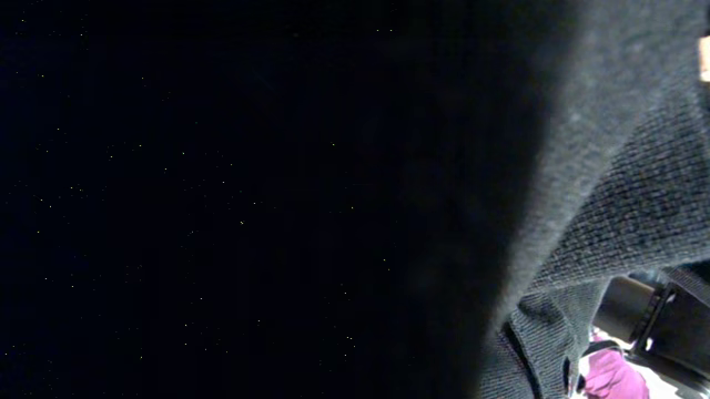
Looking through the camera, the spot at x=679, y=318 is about 31.9 centimetres away.
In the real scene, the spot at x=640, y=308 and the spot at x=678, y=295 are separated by 3.2 centimetres, point to point.
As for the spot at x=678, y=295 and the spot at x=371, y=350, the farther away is the spot at x=678, y=295.
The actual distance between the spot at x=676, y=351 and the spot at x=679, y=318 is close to 3.0 centimetres.
